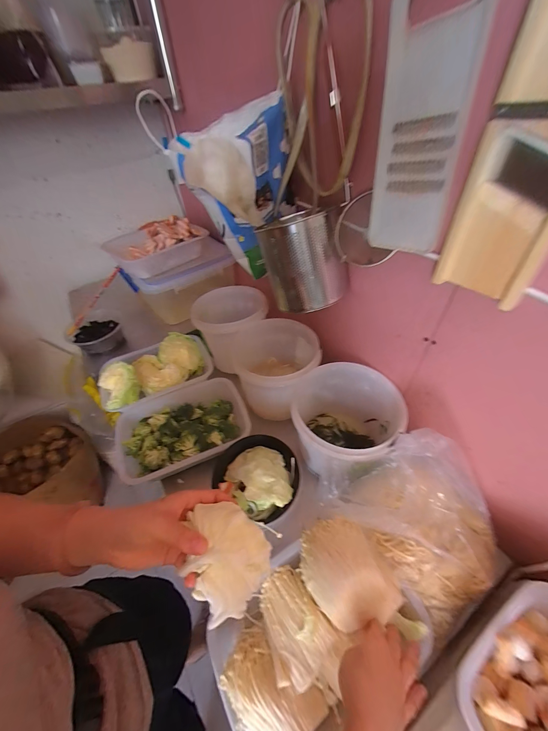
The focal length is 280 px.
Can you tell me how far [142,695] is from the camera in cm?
33.1

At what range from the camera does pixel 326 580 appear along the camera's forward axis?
15.60 inches

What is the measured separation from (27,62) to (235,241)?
0.744 meters

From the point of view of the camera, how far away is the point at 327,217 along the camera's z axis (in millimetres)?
423

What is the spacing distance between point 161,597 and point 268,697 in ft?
1.194

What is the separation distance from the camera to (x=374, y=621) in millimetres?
394

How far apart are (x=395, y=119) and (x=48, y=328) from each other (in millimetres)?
1527

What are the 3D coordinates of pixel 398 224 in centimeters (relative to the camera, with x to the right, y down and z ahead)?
(17.4, -19.8, 39.1)

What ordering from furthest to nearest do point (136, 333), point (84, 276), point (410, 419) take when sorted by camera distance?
1. point (84, 276)
2. point (136, 333)
3. point (410, 419)

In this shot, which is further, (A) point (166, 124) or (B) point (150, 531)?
(A) point (166, 124)

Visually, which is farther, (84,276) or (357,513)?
(84,276)

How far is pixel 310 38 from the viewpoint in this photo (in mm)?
372

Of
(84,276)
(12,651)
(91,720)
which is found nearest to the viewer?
(12,651)

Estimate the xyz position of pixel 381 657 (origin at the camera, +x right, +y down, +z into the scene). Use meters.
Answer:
(0.130, 0.351, 0.334)

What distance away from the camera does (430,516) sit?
46.3cm

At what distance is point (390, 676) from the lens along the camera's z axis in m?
0.319

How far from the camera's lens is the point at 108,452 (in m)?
1.451

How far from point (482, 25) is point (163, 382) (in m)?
0.807

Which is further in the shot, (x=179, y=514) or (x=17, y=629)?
(x=179, y=514)

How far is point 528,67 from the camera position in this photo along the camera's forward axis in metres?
0.238

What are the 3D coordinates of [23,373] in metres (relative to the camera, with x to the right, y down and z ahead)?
(-1.202, 0.041, 1.337)

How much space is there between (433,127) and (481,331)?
263 mm

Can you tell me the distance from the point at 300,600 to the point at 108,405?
609 millimetres
